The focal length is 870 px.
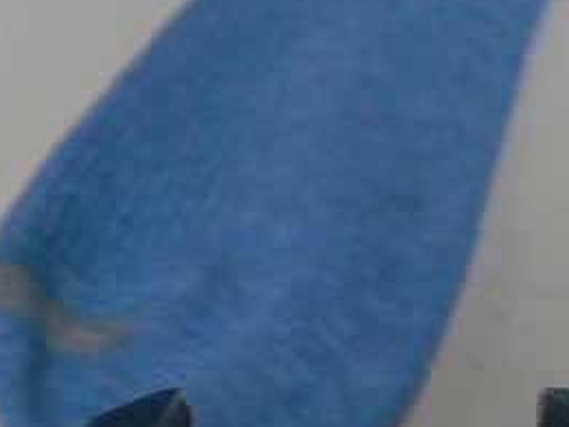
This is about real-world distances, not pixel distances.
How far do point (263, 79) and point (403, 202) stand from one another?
42 mm

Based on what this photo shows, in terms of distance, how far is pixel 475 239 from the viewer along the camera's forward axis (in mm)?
134

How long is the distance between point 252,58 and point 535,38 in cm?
5.4

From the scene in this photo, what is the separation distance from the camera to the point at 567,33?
0.553 ft

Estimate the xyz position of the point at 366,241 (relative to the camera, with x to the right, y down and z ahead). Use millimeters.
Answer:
(13, 5, 136)

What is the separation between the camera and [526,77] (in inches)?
6.40

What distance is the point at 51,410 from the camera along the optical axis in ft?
0.40

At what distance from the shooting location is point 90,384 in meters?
0.12

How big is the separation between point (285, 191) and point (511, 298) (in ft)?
0.13

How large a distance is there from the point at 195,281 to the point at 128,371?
1.8cm

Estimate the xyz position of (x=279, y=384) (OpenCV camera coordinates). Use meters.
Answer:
(-0.001, 0.024, 0.120)

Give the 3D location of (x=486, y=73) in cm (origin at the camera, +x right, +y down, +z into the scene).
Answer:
(3.6, -2.4, 15.8)

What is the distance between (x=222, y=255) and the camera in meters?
0.14

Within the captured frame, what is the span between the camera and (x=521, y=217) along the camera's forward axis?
141mm

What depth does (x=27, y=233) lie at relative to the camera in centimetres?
13.8

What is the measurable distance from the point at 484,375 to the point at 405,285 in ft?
0.06

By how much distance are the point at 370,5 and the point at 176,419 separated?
0.11 meters

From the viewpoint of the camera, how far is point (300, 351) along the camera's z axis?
124 millimetres
